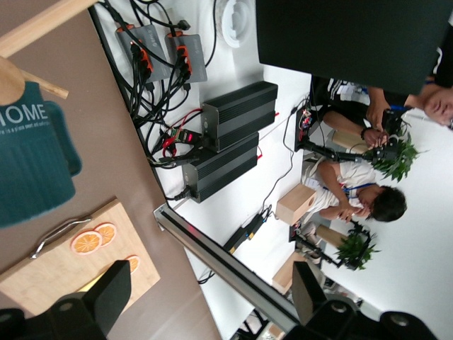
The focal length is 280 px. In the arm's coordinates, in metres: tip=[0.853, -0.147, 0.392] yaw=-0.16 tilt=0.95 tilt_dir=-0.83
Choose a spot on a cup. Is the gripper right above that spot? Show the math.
Cup: pixel (39, 161)
Going straight down, the gripper lands at: (78, 166)
Error right in the picture ≈ -0.032 m
Error up in the picture ≈ 0.036 m
Picture right, in the arm's axes = (cos(yaw), sin(yaw)) = (cos(-0.16), sin(-0.16)) = (0.987, -0.159)
Picture up, in the arm's axes = (-sin(yaw), cos(yaw)) = (0.159, 0.987)
Move = error right * picture right + error up * picture up = -0.032 * (0.987, -0.159) + 0.036 * (0.159, 0.987) = (-0.026, 0.041) m
Target = tip + move = (0.853, -0.147) + (-0.026, 0.041) = (0.827, -0.106) m
Distance to move = sqrt((-0.026)^2 + 0.041^2) = 0.049 m
Lined up (within 0.02 m)? 0.049 >= 0.02, so no
